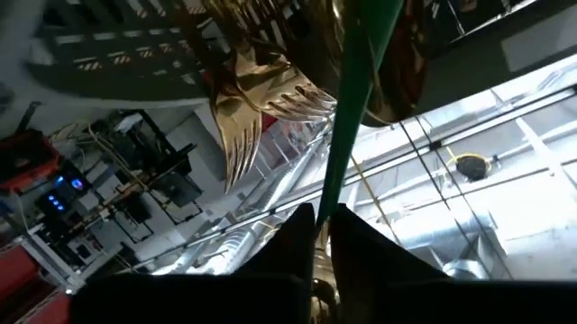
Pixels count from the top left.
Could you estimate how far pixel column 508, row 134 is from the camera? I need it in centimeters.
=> 299.0
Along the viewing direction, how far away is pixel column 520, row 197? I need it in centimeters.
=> 261.0
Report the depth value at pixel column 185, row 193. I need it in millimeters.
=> 3737
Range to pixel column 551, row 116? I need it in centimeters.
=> 278.6
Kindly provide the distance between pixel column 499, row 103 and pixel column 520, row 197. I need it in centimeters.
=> 111.7
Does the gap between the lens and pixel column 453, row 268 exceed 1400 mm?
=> yes
